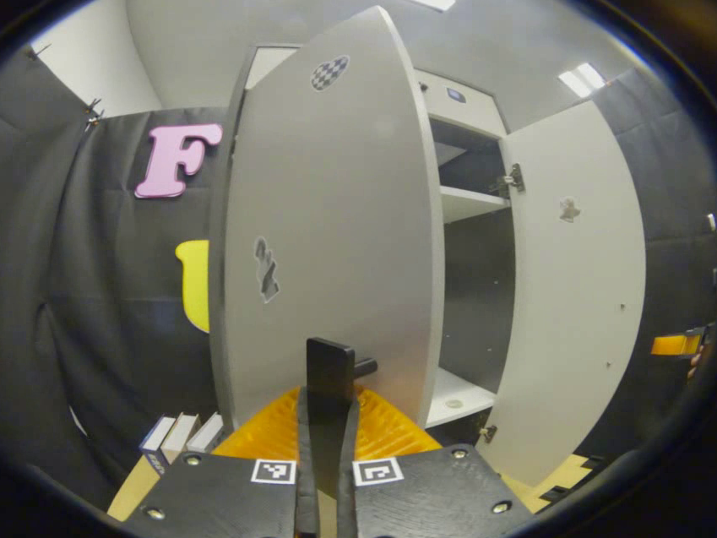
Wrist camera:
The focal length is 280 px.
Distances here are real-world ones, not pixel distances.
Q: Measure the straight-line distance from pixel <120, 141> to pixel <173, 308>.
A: That's roughly 787 mm.
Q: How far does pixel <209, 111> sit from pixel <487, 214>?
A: About 1081 mm apart.
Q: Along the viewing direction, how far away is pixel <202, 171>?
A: Looks like 734 mm.
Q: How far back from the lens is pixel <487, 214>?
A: 582 mm from the camera.
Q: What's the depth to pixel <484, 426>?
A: Roughly 497 mm.
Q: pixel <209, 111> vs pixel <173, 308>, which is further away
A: Pixel <209, 111> is the farther one.
